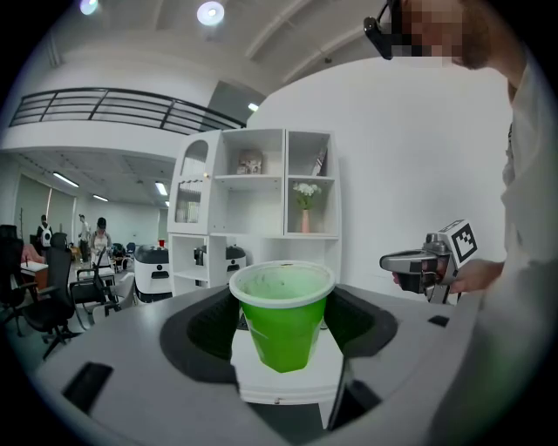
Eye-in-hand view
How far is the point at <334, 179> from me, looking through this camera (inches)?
around 26.1 inches

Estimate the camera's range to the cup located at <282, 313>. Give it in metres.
around 0.077 metres

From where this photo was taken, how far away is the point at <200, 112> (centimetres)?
around 191.0 centimetres

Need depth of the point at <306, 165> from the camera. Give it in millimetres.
around 905 millimetres

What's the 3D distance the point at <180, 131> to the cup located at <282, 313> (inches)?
around 114.6 inches

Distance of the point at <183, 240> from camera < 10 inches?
no

